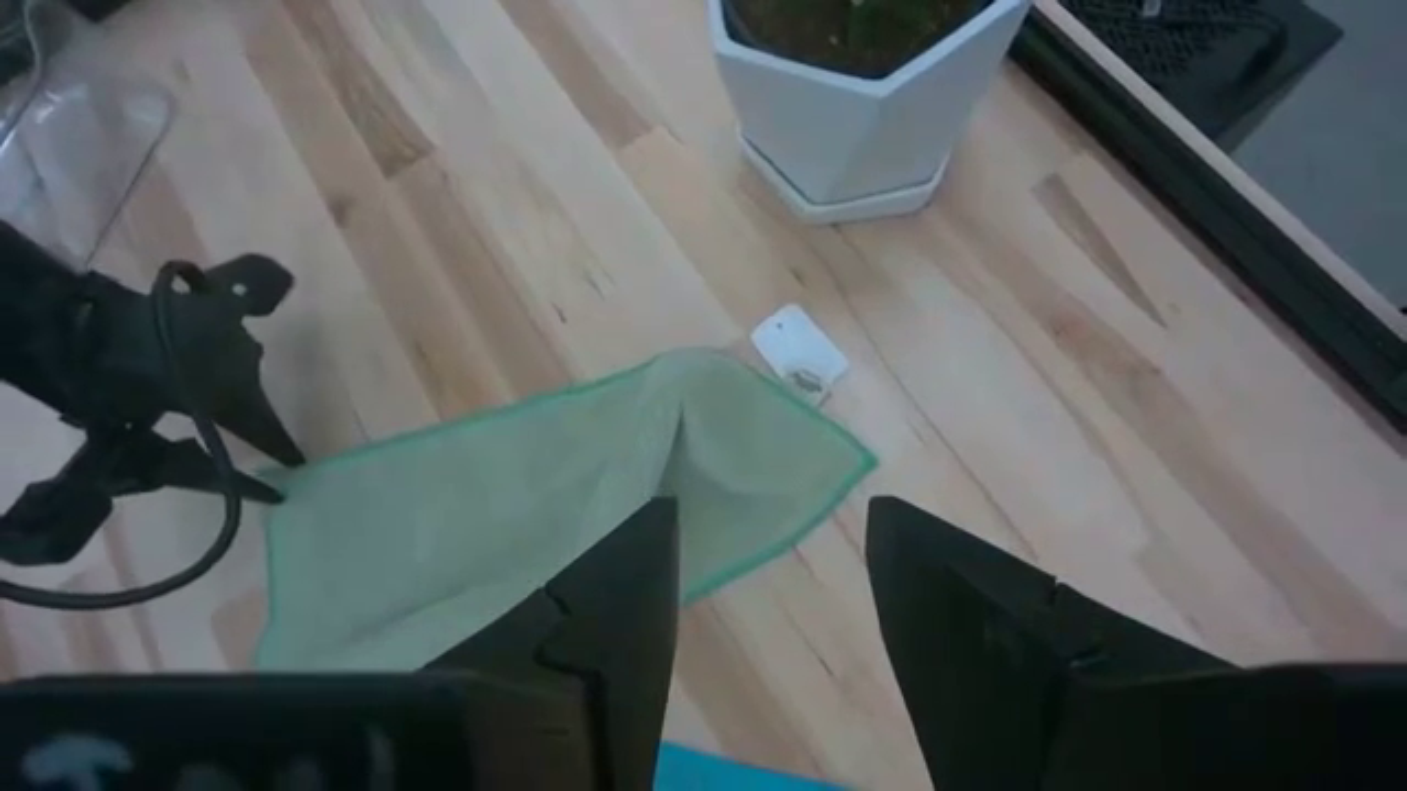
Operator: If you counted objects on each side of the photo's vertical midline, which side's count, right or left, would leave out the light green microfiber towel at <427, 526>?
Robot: right
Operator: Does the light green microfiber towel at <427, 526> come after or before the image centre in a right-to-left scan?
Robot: after
